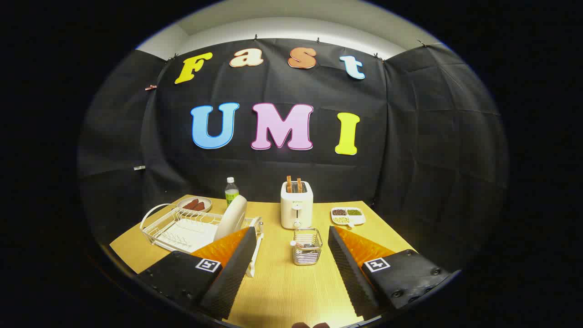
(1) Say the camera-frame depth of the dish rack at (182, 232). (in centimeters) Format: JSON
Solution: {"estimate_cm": 39.7}
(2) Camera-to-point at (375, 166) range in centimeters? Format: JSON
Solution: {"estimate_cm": 95.0}
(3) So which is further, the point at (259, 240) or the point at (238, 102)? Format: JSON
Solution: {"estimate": "point at (238, 102)"}
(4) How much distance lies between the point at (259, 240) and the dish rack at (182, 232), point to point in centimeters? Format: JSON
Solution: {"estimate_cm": 31.3}
